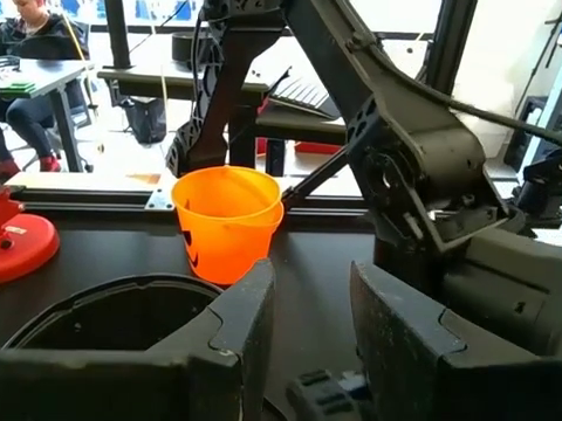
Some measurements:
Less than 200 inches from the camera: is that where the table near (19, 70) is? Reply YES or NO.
YES

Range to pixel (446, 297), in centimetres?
23.7 centimetres

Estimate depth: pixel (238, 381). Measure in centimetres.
6.2 centimetres

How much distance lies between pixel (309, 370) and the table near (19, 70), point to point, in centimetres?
220.0 centimetres

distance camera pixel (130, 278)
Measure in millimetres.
311 millimetres

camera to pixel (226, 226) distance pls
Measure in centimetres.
44.1 centimetres

